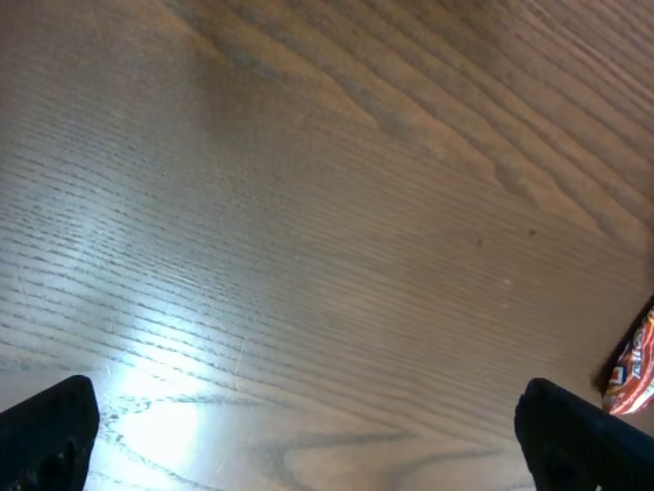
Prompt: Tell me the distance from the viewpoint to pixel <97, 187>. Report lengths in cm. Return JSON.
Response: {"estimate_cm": 22}

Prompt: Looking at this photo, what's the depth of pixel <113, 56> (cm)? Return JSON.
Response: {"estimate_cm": 20}

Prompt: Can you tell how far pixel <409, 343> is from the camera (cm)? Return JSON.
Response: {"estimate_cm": 29}

